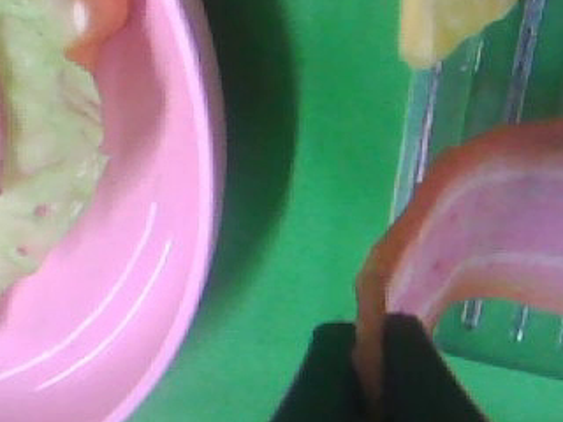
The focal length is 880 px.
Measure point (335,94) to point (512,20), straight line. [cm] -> 4.3 cm
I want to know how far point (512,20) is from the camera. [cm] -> 18.1 cm
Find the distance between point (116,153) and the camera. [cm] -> 21.4 cm
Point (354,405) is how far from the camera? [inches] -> 3.8 in
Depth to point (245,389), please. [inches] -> 9.4 in
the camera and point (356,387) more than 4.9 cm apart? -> Yes
